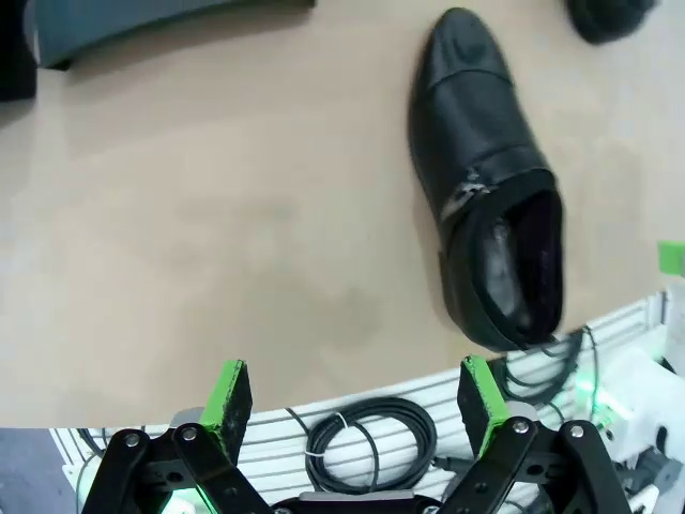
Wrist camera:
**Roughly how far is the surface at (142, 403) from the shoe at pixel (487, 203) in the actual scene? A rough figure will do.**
32 cm

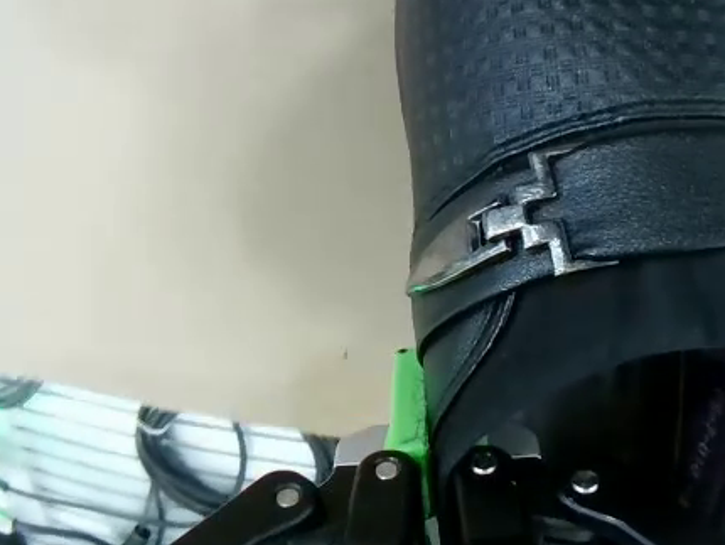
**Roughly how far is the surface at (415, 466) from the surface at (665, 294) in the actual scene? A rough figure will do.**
5 cm

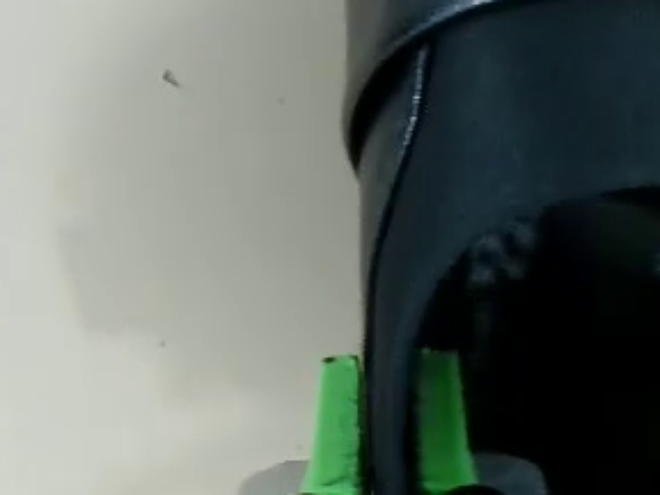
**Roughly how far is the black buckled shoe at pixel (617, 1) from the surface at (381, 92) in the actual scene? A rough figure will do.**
3 cm

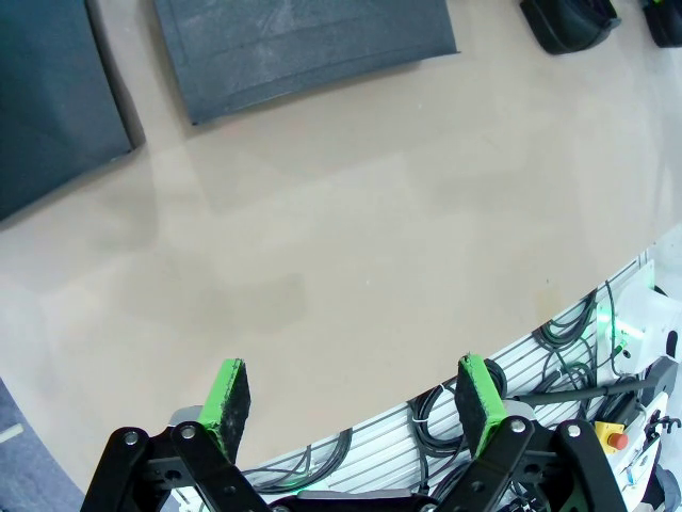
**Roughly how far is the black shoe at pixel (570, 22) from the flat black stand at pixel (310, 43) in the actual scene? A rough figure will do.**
29 cm

